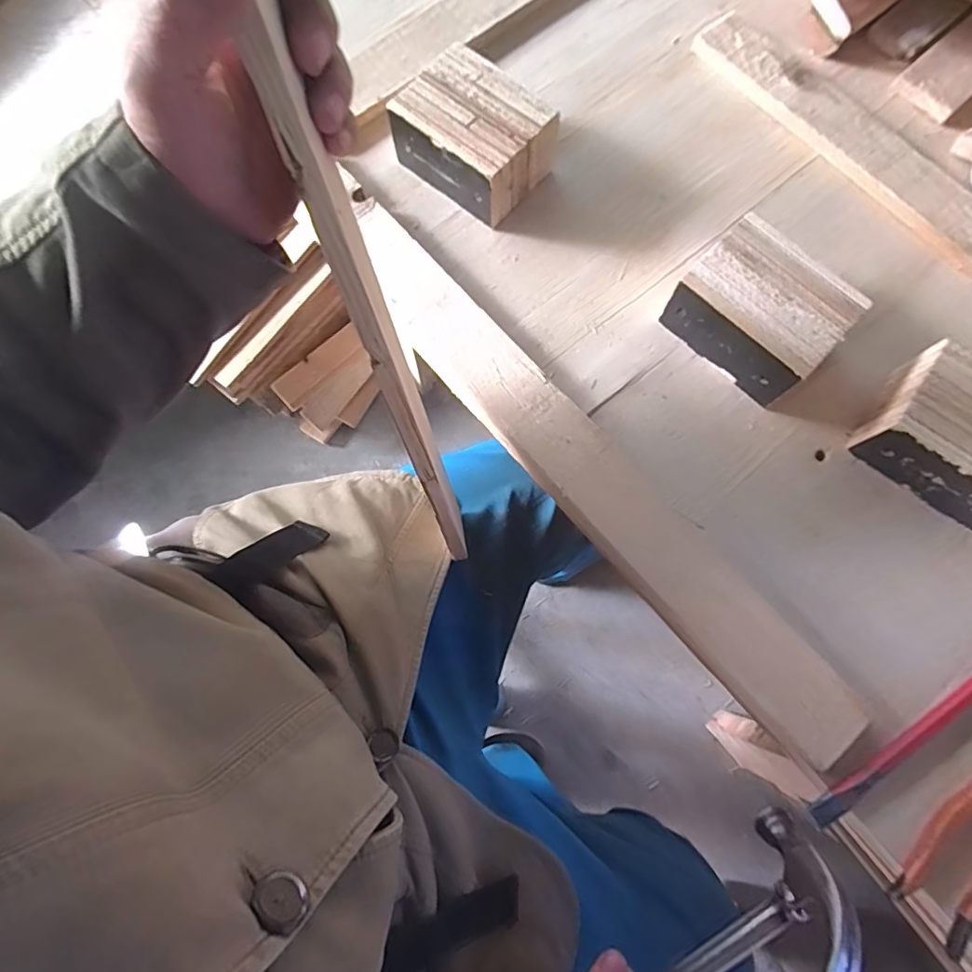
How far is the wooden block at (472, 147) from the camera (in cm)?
48.8
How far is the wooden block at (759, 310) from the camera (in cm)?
44.2
